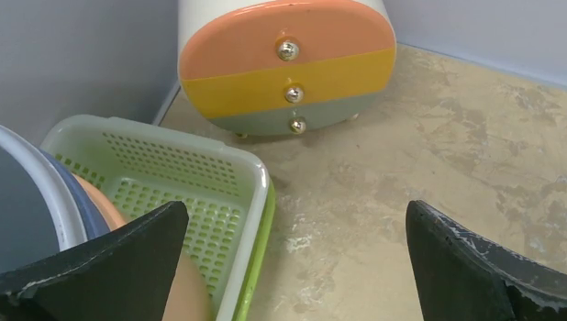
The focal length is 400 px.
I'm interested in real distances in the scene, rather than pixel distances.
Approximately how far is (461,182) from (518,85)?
0.185 m

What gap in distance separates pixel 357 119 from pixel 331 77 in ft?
0.497

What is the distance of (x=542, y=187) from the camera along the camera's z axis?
496 mm

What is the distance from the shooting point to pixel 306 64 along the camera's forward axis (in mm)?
394

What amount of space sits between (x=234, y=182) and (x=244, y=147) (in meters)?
0.090

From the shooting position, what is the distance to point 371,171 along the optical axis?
529mm

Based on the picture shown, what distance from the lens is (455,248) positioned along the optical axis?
0.100 meters

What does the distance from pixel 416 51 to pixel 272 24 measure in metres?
0.334

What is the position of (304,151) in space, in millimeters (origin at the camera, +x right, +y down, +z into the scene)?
(30, -12, 549)

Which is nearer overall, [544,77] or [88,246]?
[88,246]

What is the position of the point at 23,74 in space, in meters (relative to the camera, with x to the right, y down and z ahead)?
(-0.261, -0.087, 0.415)

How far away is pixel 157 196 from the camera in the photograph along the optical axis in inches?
21.13

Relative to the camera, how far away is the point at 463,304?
88 millimetres

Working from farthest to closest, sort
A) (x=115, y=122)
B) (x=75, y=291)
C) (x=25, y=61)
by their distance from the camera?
(x=115, y=122), (x=25, y=61), (x=75, y=291)

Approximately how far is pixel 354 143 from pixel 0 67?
0.404m

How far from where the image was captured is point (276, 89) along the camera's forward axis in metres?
0.426

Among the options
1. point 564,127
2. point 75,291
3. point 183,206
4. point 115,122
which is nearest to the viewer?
point 75,291

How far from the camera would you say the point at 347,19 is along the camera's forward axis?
34.6 cm

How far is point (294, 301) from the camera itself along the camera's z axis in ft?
1.578

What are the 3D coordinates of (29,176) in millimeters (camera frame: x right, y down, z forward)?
(-129, 8, 212)

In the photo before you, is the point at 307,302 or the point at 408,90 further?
the point at 408,90

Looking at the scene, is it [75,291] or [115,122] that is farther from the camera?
[115,122]

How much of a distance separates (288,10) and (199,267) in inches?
12.49
